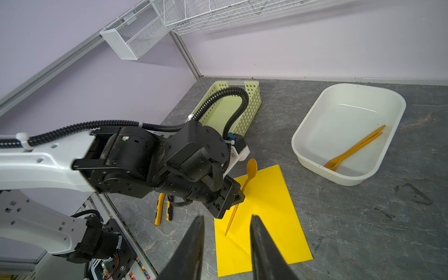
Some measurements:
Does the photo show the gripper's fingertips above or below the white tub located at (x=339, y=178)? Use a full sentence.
In the photo, the gripper's fingertips are below the white tub located at (x=339, y=178).
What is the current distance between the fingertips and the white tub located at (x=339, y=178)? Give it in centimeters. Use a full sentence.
The separation between the fingertips and the white tub located at (x=339, y=178) measures 31.6 cm.
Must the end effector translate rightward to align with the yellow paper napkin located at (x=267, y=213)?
yes
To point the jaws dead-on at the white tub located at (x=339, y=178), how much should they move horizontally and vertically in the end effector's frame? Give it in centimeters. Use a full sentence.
The sideways and vertical offset from the gripper's axis to the white tub located at (x=339, y=178) is 22.8 cm right and 12.6 cm down.
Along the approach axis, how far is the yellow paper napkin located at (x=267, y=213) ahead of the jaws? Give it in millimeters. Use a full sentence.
Looking down the gripper's axis, the fingertips are behind the yellow paper napkin located at (x=267, y=213) by 194 mm.
